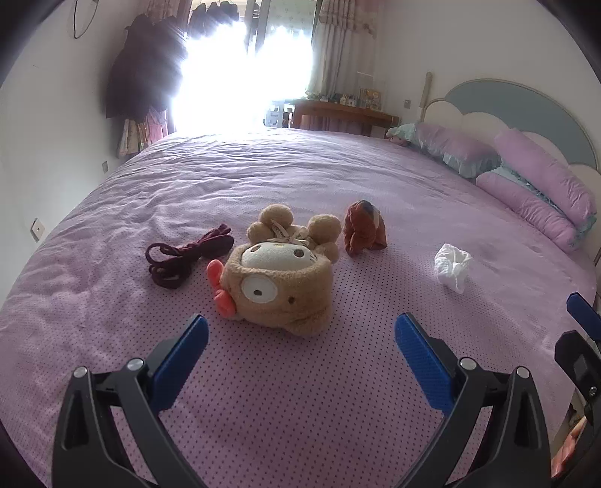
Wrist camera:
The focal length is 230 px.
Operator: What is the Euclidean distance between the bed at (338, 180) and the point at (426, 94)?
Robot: About 1.815 m.
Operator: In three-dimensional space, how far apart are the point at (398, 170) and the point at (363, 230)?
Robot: About 0.595 m.
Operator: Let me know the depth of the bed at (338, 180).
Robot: About 0.498 m.
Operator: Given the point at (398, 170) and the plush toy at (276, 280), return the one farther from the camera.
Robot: The point at (398, 170).
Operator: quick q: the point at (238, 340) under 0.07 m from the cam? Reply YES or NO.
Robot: NO.
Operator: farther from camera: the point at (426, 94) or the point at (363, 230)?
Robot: The point at (426, 94).
